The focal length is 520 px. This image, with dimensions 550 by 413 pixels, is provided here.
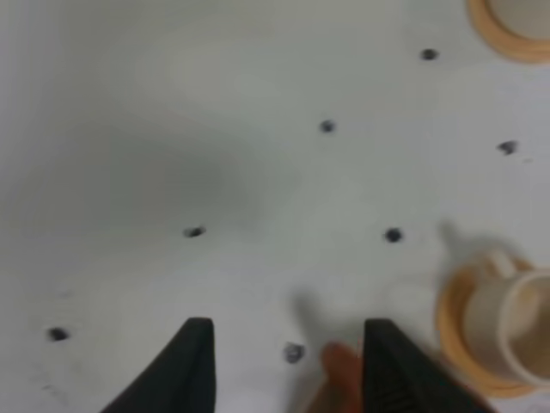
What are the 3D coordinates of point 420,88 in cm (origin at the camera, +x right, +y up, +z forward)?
(8.4, 6.6, 30.0)

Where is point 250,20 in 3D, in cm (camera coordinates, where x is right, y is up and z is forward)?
(-1.3, 10.3, 29.4)

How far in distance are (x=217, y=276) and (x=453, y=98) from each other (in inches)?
6.57

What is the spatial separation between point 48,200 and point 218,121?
0.093 meters

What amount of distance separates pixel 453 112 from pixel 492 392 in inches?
5.93

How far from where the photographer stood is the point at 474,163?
294 mm

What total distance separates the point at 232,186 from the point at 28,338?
0.392ft

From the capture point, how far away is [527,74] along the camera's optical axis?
0.309 metres

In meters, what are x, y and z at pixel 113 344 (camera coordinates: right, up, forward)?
(-0.075, -0.067, 0.249)

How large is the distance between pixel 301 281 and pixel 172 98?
0.385 feet

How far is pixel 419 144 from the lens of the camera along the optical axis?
11.50 inches

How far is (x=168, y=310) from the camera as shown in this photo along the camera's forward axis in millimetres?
256

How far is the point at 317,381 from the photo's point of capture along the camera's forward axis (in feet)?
0.842

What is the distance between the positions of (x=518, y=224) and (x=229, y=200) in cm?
15.8

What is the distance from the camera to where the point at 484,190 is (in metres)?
0.291

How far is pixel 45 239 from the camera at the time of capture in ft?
0.822

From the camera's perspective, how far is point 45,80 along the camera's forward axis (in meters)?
0.265

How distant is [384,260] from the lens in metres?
0.276
